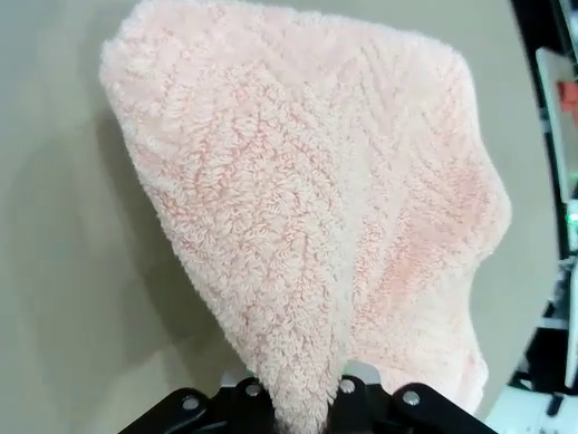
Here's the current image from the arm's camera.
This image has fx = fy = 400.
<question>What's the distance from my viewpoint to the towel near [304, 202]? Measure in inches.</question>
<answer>4.4 inches</answer>
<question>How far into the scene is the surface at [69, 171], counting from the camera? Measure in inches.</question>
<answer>5.3 inches</answer>
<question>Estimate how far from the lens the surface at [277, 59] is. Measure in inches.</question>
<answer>4.5 inches</answer>
